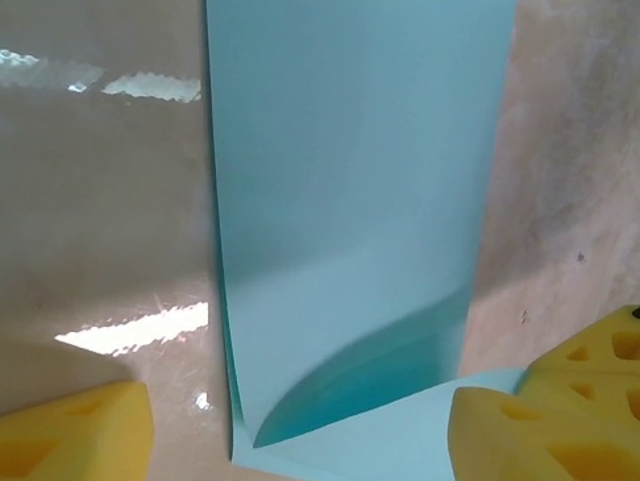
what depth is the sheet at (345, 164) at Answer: Around 11.5 cm.
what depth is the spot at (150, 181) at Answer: Around 8.3 cm.
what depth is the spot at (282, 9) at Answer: Around 9.0 cm.
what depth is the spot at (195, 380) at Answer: Around 10.4 cm.
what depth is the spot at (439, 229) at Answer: Around 15.2 cm.
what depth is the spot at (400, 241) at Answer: Around 14.0 cm.
